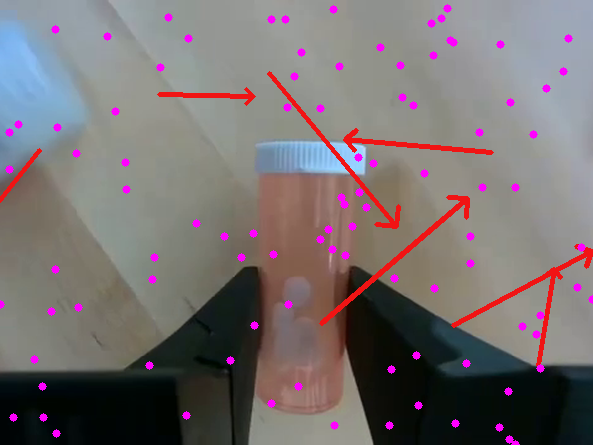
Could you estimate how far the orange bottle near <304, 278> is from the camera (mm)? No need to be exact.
93 mm
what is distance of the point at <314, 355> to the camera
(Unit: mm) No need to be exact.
95 mm
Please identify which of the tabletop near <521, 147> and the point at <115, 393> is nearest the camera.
the point at <115, 393>
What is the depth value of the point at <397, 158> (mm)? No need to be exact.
122 mm
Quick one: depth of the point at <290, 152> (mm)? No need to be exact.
89 mm
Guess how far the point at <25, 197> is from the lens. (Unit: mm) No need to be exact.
116 mm
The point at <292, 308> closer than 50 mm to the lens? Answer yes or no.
no
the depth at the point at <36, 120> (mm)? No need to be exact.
102 mm
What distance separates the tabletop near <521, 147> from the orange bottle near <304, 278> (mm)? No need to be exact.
81 mm
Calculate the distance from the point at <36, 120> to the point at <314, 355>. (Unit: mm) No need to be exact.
95 mm
